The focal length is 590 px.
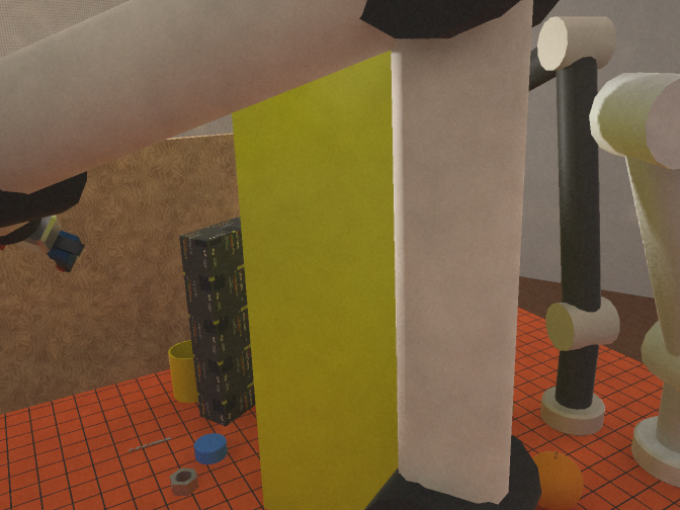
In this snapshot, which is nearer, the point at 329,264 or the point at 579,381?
the point at 329,264

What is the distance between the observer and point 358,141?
0.528 m

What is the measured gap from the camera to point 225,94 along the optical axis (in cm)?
35.6

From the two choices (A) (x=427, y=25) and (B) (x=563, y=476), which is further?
(B) (x=563, y=476)

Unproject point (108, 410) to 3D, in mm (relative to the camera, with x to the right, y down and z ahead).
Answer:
(-370, 249, 958)

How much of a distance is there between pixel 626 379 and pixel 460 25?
877 mm

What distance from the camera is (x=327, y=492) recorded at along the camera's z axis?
2.219 feet

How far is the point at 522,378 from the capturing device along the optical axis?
3.304 feet

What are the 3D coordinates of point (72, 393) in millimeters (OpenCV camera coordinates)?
(-511, 264, 1146)

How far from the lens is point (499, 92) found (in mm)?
332

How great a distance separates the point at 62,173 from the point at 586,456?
0.745 metres

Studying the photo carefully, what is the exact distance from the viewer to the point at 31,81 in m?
0.354

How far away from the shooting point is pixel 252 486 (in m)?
0.776

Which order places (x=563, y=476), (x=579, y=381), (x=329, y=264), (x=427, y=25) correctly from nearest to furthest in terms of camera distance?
(x=427, y=25) → (x=329, y=264) → (x=563, y=476) → (x=579, y=381)

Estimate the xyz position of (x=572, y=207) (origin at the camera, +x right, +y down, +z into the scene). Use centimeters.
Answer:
(31.8, -6.4, 79.9)

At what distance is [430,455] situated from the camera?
40.9 centimetres

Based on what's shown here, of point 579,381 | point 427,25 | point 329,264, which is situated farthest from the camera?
point 579,381

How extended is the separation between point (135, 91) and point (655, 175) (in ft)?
1.751

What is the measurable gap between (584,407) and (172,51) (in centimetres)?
76.5

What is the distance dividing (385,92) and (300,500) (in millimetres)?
481

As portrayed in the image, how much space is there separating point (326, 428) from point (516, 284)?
13.38 inches

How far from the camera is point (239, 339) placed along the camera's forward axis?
2.946ft
